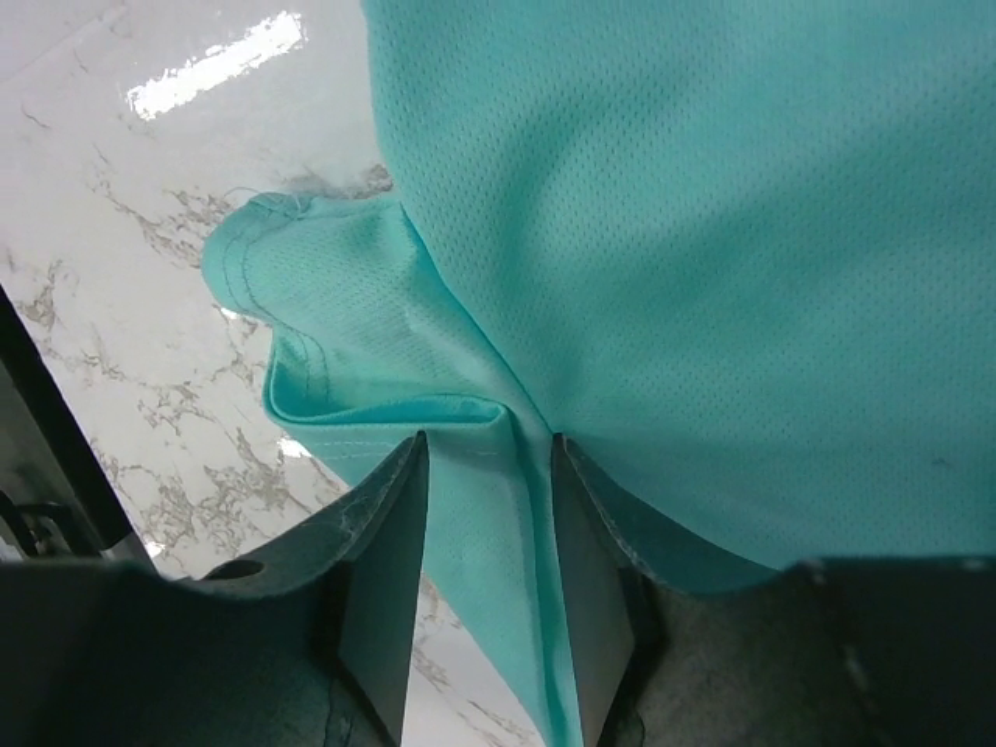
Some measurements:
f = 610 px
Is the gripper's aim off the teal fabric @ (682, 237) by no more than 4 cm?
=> no
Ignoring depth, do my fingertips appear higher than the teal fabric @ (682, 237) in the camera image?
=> no
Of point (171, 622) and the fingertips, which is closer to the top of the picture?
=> the fingertips
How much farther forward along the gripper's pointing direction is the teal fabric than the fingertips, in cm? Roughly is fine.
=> approx. 1 cm
